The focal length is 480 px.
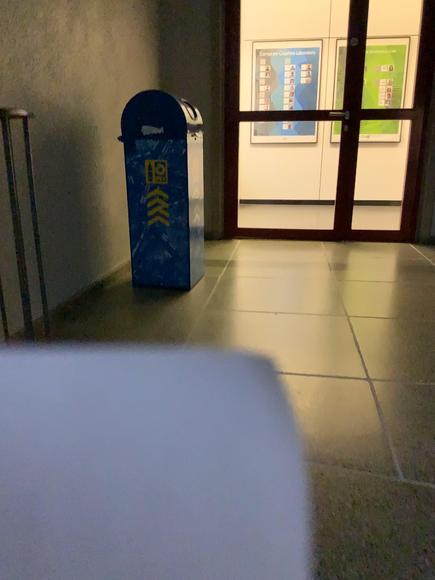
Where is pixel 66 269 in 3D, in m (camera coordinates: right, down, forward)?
(-0.76, -0.07, 2.43)

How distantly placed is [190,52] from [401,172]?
80.2 inches

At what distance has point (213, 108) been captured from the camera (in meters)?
4.17

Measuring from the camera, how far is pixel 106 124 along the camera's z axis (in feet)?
9.55

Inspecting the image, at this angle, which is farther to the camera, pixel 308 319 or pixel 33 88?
pixel 308 319

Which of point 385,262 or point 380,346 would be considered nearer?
point 380,346

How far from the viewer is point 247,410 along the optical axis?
162 cm

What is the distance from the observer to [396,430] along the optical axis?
4.93 ft

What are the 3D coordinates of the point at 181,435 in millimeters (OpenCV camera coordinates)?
(-113, 483, 1542)

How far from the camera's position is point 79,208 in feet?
8.36

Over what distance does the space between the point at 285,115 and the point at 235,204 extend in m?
0.86

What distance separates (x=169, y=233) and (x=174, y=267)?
0.20m

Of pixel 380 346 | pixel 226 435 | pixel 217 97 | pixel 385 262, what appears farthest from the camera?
pixel 217 97

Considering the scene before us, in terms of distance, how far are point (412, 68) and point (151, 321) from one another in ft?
10.0

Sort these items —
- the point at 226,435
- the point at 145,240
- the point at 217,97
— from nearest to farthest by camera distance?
the point at 226,435
the point at 145,240
the point at 217,97

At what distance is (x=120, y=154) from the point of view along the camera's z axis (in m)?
3.12

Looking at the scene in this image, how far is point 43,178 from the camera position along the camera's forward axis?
212 cm

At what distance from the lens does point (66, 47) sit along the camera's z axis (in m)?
2.33

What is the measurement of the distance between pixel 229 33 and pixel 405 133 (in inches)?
66.1

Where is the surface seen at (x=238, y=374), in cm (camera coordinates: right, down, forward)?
(8, 34, 182)

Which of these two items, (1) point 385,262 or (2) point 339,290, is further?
(1) point 385,262

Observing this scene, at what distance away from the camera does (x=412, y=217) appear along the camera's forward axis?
412 cm

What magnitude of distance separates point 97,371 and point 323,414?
0.84 meters
